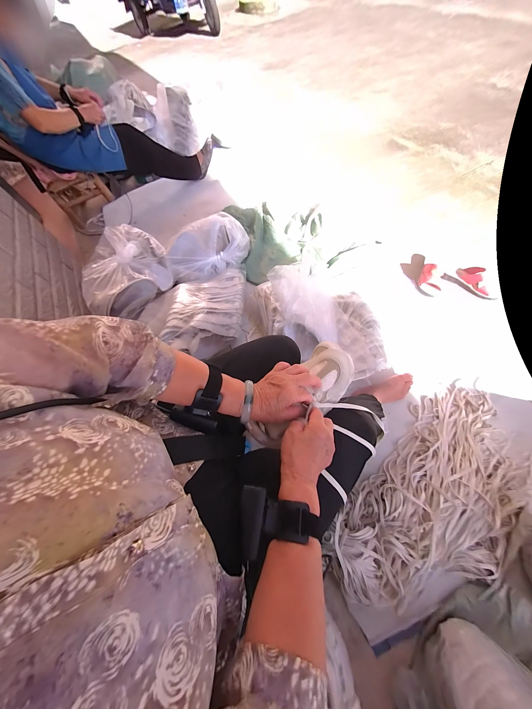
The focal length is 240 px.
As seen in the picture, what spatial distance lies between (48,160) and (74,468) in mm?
1699

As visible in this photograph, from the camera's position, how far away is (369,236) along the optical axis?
1.094 metres

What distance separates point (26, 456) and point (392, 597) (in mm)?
776

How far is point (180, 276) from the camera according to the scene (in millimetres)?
962

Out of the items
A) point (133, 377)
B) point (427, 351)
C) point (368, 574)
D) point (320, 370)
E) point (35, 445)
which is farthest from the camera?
point (427, 351)

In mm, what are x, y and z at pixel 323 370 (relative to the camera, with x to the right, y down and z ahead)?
(102, 28, 417)

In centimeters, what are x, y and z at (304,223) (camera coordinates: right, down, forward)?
(19.3, -65.7, 118.2)

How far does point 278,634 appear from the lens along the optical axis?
0.194m

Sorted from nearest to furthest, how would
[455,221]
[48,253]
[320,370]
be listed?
[320,370]
[48,253]
[455,221]

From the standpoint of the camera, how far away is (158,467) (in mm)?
217

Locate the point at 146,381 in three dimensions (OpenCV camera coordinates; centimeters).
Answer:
(-13.4, 3.0, 26.2)

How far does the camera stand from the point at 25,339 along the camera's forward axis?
0.616ft

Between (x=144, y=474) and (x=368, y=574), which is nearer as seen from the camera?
(x=144, y=474)

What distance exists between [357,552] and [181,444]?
1.711 ft

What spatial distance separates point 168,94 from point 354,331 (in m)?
1.822

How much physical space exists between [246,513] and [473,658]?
630 millimetres

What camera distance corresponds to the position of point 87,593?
0.441ft

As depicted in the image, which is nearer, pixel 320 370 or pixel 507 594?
pixel 320 370

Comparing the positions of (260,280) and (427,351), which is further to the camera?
(260,280)

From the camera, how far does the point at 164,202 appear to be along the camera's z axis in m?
1.415

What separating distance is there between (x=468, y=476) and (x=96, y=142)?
204.1 centimetres

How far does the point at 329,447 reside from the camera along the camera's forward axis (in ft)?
1.059

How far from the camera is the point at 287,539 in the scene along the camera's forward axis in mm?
243
